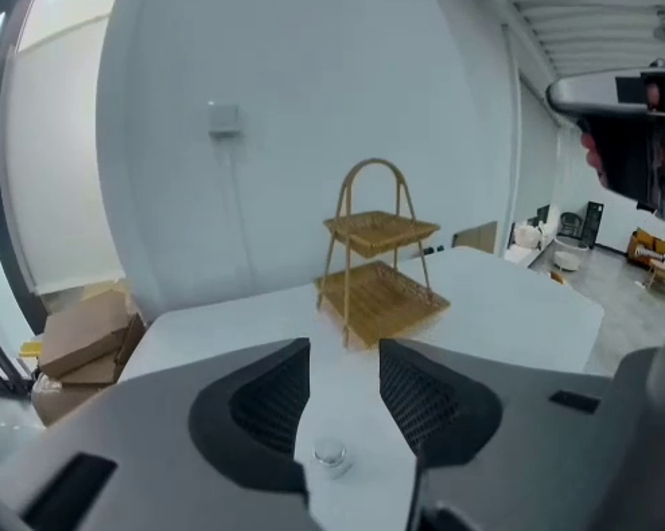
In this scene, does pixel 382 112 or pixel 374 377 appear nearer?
pixel 374 377

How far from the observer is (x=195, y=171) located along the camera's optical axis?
462 millimetres

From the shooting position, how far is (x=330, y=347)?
0.400 metres

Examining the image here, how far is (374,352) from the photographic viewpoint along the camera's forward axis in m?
0.377

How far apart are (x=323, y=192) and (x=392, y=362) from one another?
613 millimetres

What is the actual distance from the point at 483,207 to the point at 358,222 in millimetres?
1181

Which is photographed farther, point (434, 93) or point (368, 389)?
point (434, 93)

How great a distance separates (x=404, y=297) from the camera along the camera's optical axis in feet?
1.594

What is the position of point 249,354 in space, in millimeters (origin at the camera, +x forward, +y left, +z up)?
(91, 39, -43)

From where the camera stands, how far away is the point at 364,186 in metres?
0.688

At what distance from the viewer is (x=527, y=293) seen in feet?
1.455

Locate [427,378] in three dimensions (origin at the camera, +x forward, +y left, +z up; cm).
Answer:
(7.3, -3.7, -4.6)

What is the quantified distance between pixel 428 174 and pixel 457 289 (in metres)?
0.558

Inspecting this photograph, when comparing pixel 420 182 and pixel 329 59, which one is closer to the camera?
pixel 329 59

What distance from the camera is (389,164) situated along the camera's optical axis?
1.134 feet

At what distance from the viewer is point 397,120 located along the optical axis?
2.083ft

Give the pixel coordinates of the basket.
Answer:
(376, 261)

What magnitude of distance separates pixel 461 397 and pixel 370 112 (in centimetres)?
79.3
